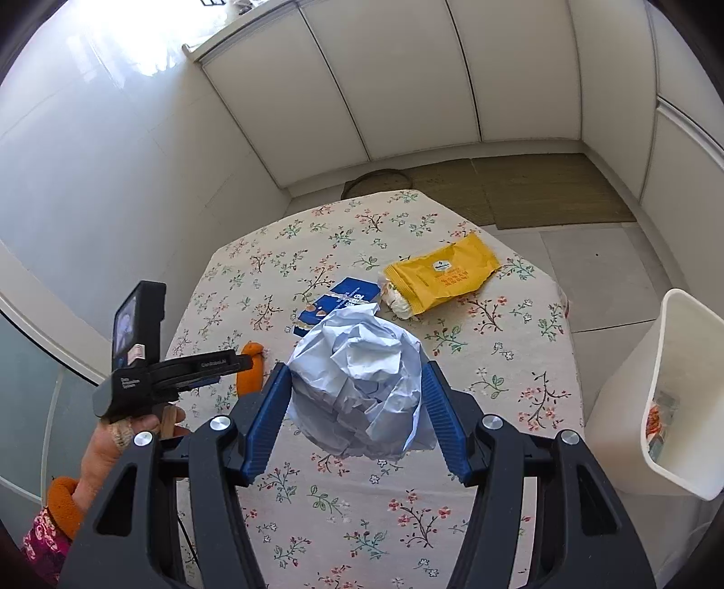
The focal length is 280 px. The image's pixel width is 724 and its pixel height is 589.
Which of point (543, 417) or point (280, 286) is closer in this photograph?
point (543, 417)

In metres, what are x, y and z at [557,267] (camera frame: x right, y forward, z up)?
(0.470, 0.528, 0.074)

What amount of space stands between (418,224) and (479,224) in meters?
0.405

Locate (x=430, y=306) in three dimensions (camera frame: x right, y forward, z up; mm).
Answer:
(72, 270, -7)

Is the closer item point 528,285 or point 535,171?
point 528,285

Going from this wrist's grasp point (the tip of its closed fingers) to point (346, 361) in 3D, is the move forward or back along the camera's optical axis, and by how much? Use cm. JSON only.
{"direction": "back", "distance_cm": 2.2}

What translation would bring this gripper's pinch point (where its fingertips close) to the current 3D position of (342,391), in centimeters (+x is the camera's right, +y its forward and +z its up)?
(-0.6, -2.5, 0.1)

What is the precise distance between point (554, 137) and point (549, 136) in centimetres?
2.4

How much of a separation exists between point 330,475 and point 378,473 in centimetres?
4.8

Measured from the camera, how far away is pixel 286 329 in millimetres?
357

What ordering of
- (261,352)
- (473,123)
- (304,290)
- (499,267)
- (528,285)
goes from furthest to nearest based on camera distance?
(473,123) → (304,290) → (261,352) → (499,267) → (528,285)

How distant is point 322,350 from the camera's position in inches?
4.61

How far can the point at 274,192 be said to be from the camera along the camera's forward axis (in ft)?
3.398

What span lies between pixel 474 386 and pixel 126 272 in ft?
2.258

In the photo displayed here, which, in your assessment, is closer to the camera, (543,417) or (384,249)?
(543,417)

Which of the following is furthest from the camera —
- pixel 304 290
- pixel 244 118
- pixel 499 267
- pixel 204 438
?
pixel 244 118

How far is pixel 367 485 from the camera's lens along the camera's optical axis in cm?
21.5

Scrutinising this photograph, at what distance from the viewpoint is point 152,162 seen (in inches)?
20.42

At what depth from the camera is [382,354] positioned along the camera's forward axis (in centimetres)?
11.1

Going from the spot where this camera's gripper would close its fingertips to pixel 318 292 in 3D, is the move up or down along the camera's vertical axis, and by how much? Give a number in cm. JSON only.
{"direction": "up", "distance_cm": 4.6}

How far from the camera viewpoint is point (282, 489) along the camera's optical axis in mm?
235

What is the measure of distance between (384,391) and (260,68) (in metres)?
0.989

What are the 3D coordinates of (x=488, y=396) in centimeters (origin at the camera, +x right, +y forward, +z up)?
(12.0, 22.2, -8.8)

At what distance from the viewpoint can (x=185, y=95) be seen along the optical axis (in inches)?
22.47

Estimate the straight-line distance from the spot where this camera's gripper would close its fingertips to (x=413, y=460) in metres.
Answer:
0.145

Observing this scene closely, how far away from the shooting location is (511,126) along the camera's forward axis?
689mm

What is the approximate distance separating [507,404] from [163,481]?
0.825ft
